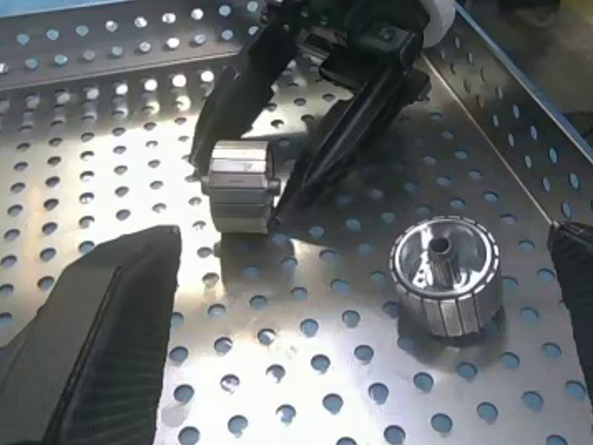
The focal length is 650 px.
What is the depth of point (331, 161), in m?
0.257
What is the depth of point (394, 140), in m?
0.289
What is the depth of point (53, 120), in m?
0.314
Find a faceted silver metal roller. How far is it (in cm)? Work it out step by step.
Position in the image: (444, 259)
Opposite edges: (446, 218), (446, 336)
Span in the image = 336 − 218 = 118 px
Actual span ≈ 3.9 cm
Depth = focal length × actual span / span in the image = 650 × 3.9 / 118 = 21.5 cm
